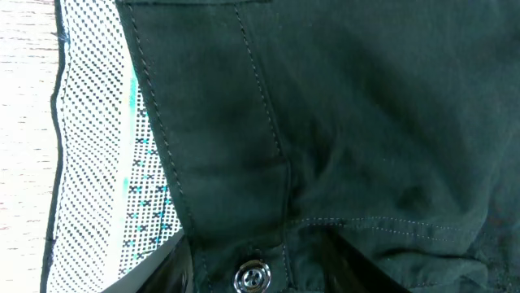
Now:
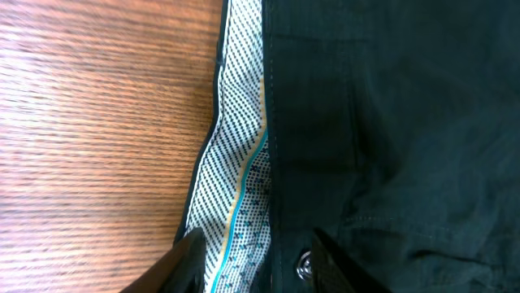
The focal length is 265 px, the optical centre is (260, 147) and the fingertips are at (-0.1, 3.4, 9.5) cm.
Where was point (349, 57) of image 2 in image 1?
[248, 21]
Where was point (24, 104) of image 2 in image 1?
out of view
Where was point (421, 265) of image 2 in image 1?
[392, 264]
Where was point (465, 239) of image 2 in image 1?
[452, 234]
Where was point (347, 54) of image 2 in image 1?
[244, 18]
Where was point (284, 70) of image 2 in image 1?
[162, 50]
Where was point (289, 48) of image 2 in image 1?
[161, 20]
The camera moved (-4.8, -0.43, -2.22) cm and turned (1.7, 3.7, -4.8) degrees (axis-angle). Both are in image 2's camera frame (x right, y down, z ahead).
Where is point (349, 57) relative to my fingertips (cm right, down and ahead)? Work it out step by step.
In image 1: (248, 21)
Lens distortion: small
Corrected for the turn = (248, 21) rotated by (-1.7, -3.7, 4.8) degrees = (241, 29)
Parallax in x = 241 − 349 = -108 px
Pixels from centre = 241 − 260 = -19 px
Depth = (focal length × move right − pixels from centre × move ahead) ÷ parallax = (265 × (-4.8) − (-19) × (-2.22)) ÷ (-108) = (-1272 − 42.18) ÷ (-108) = -1314.18 ÷ (-108) = 12.2 cm
Right of the camera = (x − centre x) × depth ÷ focal length = (349 − 260) × 12.2 ÷ 265 = 4.1 cm
Down from the camera = (y − centre y) × depth ÷ focal length = (57 − 147) × 12.2 ÷ 265 = -4.1 cm
Offset = (right, down, depth) − fingertips = (4.1, -4.1, 12.2) − (-0.1, 3.4, 9.5) = (4.2, -7.5, 2.7) cm
Between the fingers? no
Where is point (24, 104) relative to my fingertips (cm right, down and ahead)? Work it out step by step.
In image 1: out of view, so can't triangulate
Depth ≈ 8.3 cm
Right of the camera = (x − centre x) × depth ÷ focal length = (24 − 260) × 8.3 ÷ 265 = -7.4 cm
Down from the camera = (y − centre y) × depth ÷ focal length = (104 − 147) × 8.3 ÷ 265 = -1.3 cm
Offset = (right, down, depth) − fingertips = (-7.4, -1.3, 8.3) − (-0.1, 3.4, 9.5) = (-7.3, -4.7, -1.2) cm
Between the fingers? no
